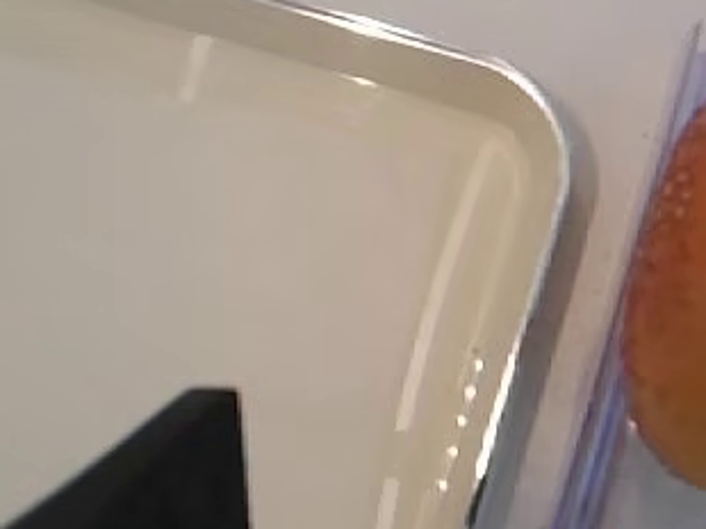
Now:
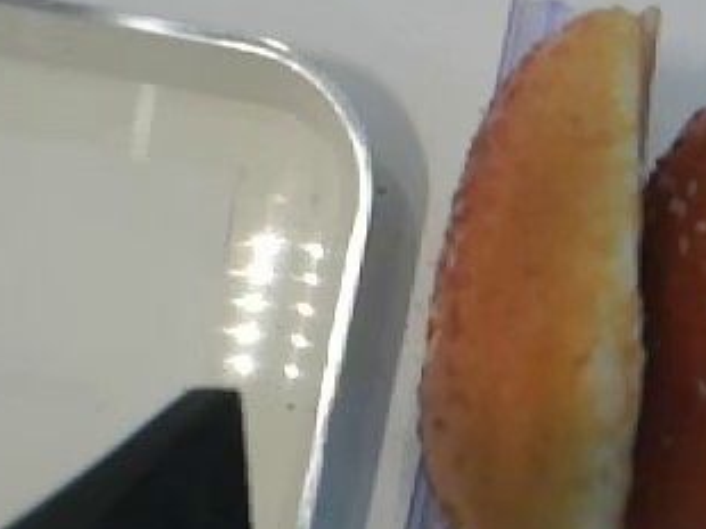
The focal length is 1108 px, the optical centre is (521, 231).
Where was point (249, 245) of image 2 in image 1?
[455, 221]
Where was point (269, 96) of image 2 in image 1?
[486, 106]
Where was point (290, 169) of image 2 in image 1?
[493, 165]
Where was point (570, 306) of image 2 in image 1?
out of view
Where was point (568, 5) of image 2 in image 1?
out of view
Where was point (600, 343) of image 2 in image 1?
out of view
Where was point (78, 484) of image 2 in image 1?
on the gripper
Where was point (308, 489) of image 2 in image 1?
[494, 412]
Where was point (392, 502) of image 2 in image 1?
[548, 439]
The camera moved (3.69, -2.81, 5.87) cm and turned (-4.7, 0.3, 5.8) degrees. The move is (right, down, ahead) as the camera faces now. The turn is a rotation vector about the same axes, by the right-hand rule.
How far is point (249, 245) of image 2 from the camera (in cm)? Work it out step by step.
Same point in image 1: (455, 221)
Lens distortion: small
Corrected for the turn = (455, 221) rotated by (4.7, -0.3, -5.8) degrees = (444, 137)
Disparity in x = 444 − 249 = 195 px
Pixels from centre = 444 − 521 = -77 px
Depth = (focal length × move right − pixels from centre × move ahead) ÷ disparity = (1108 × 3.69 − (-77) × 5.87) ÷ 195 = (4088.52 − (-451.99)) ÷ 195 = 4540.51 ÷ 195 = 23.3 cm
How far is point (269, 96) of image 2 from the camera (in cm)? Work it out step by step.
Same point in image 1: (486, 106)
Lens distortion: small
Corrected for the turn = (486, 106) rotated by (4.7, -0.3, -5.8) degrees = (462, 18)
Disparity in x = 462 − 269 = 193 px
Pixels from centre = 462 − 521 = -59 px
Depth = (focal length × move right − pixels from centre × move ahead) ÷ disparity = (1108 × 3.69 − (-59) × 5.87) ÷ 193 = (4088.52 − (-346.33)) ÷ 193 = 4434.85 ÷ 193 = 23.0 cm
